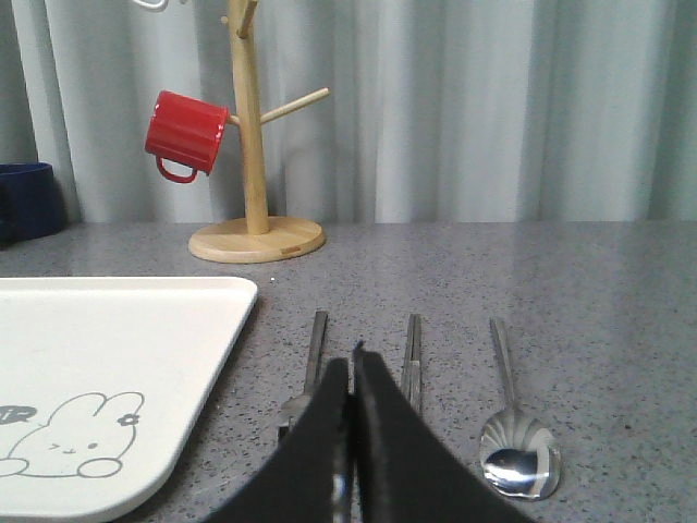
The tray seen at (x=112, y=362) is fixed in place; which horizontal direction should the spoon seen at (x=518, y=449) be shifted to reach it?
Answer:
Left.
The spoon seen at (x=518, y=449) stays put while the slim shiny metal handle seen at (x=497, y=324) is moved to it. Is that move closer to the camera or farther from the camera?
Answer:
Closer.
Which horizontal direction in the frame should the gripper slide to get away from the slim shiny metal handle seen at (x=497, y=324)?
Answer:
Left.
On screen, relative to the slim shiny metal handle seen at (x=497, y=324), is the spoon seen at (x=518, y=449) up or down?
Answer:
Down.
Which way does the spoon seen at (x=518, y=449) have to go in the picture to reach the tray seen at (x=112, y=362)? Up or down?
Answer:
Up.
